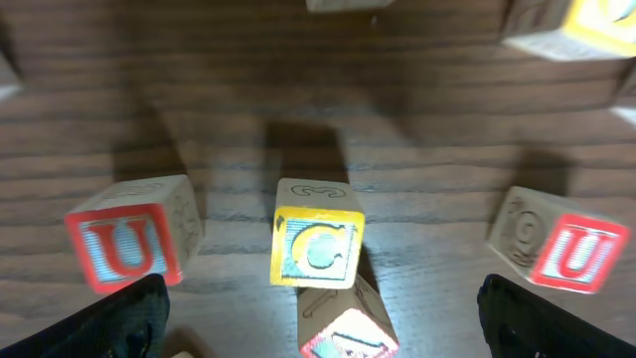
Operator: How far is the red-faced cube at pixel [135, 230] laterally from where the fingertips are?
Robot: 0.057 metres to the left
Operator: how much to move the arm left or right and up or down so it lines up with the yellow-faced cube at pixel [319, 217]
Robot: 0.001 metres to the right; 0.015 metres up
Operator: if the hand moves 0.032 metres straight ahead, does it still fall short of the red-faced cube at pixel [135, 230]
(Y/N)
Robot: N
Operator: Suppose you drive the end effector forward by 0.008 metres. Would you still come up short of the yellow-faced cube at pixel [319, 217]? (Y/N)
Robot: Y
